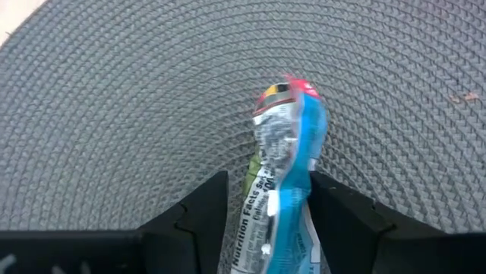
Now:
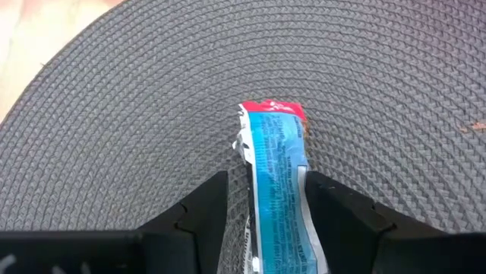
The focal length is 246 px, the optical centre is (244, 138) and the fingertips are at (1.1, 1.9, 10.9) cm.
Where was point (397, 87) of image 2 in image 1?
[389, 56]
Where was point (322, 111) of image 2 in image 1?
[312, 82]
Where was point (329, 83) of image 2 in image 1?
[318, 52]
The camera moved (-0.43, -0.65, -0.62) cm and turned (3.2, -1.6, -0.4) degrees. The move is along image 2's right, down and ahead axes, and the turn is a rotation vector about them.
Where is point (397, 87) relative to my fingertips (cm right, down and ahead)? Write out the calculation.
In image 1: (389, 56)
Lens distortion: small
With the camera's turn undone = (389, 56) rotated by (-3.2, 1.6, 0.4) degrees = (396, 71)
Disparity in y = 71 − 87 = -16 px
Pixels from centre = 71 − 138 = -67 px
Depth = (focal length × move down − pixels from centre × move ahead) / disparity = (246 × (-0.65) − (-67) × (-0.62)) / (-16) = (-159.9 − 41.54) / (-16) = -201.44 / (-16) = 12.6 cm
Right of the camera = (x − centre x) × depth / focal length = (397 − 244) × 12.6 / 246 = 7.8 cm
Down from the camera = (y − centre y) × depth / focal length = (87 − 138) × 12.6 / 246 = -2.6 cm
Offset = (right, down, depth) − fingertips = (7.8, -2.6, 12.6) − (1.1, 1.9, 10.9) = (6.7, -4.5, 1.7) cm
Is that point where the fingertips would close? no
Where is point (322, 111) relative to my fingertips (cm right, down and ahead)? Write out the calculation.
In image 1: (312, 82)
Lens distortion: small
With the camera's turn undone = (312, 82) rotated by (-3.2, 1.6, 0.4) degrees = (319, 96)
Disparity in y = 96 − 111 = -15 px
Pixels from centre = 96 − 138 = -42 px
Depth = (focal length × move down − pixels from centre × move ahead) / disparity = (246 × (-0.65) − (-42) × (-0.62)) / (-15) = (-159.9 − 26.04) / (-15) = -185.94 / (-15) = 12.4 cm
Right of the camera = (x − centre x) × depth / focal length = (322 − 244) × 12.4 / 246 = 3.9 cm
Down from the camera = (y − centre y) × depth / focal length = (111 − 138) × 12.4 / 246 = -1.4 cm
Offset = (right, down, depth) − fingertips = (3.9, -1.4, 12.4) − (1.1, 1.9, 10.9) = (2.8, -3.3, 1.5) cm
Is that point where the fingertips would close? no
